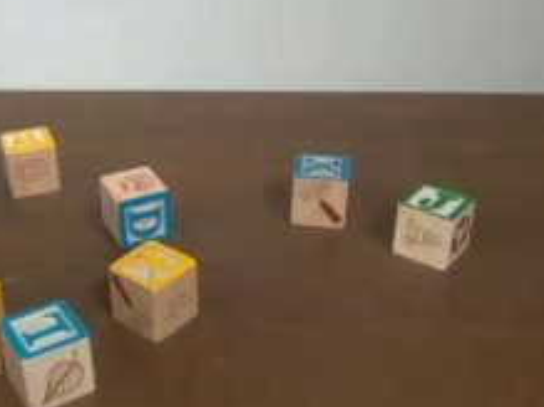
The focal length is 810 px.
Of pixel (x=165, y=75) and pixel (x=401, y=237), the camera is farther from pixel (x=165, y=75).
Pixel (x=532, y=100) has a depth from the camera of 630 millimeters.
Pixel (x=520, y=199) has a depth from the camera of 502 millimeters.
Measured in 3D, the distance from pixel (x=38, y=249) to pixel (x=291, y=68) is 272 millimeters.
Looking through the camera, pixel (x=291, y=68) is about 626 millimeters away.
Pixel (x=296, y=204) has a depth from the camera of 463 millimeters.
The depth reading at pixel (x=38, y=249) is 435 millimeters.
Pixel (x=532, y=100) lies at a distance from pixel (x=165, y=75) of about 279 millimeters.
